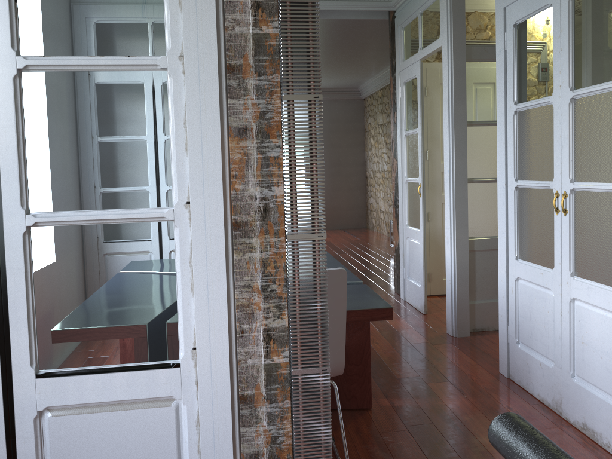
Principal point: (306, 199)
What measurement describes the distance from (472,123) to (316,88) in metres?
2.78

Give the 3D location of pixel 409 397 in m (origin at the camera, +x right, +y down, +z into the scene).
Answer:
(0.57, 1.10, 2.94)

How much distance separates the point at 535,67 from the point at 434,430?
6.32ft

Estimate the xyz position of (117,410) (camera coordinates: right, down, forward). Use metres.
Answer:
(-0.55, 0.61, 1.54)

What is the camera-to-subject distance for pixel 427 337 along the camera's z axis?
397 cm

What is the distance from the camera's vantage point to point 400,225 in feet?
16.8

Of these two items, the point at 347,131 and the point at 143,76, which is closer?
the point at 143,76

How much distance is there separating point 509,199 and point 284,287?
6.55ft

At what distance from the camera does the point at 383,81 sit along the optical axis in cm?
960

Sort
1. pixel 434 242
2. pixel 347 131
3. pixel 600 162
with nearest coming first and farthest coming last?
pixel 600 162, pixel 434 242, pixel 347 131

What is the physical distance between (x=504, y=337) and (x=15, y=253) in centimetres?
272

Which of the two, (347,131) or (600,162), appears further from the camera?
(347,131)

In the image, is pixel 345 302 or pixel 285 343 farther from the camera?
pixel 345 302

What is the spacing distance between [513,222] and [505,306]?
0.52 meters

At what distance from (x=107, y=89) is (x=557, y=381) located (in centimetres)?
251

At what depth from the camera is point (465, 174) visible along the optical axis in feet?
12.8

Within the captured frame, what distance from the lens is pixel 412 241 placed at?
4.87 meters

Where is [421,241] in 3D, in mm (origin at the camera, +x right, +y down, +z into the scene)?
(1000, 362, 4577)

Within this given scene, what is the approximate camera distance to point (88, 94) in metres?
1.49

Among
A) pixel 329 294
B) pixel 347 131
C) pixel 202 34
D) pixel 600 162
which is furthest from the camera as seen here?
pixel 347 131

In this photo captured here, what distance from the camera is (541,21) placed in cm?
273

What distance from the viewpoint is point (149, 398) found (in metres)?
1.54

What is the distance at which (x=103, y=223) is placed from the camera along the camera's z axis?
4.95 ft
